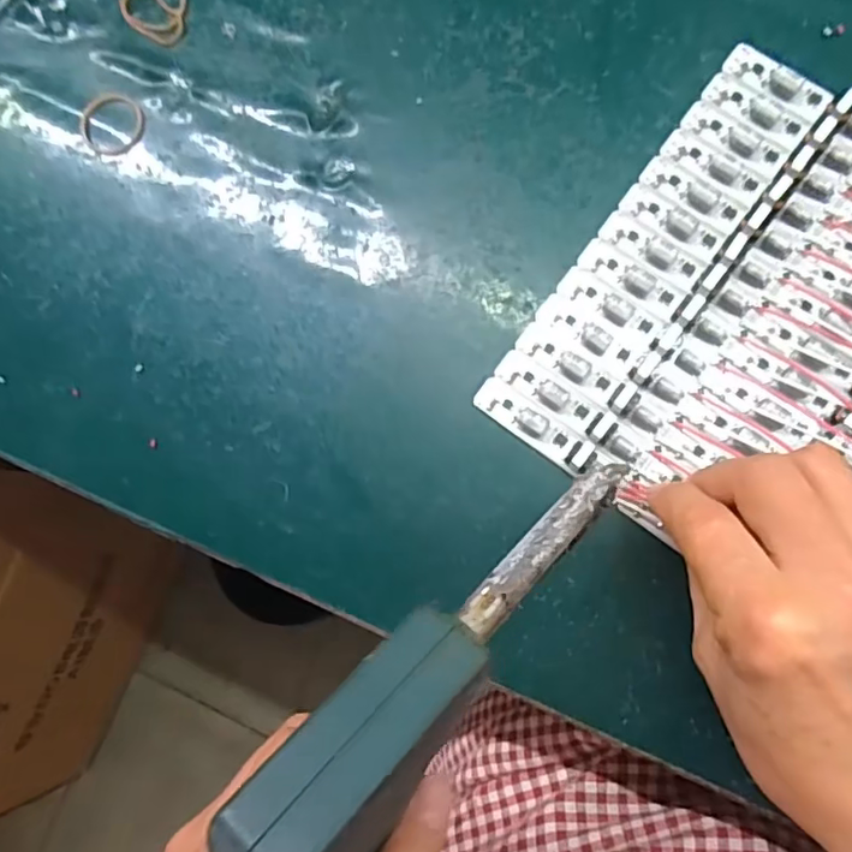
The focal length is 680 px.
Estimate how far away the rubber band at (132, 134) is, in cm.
32.4
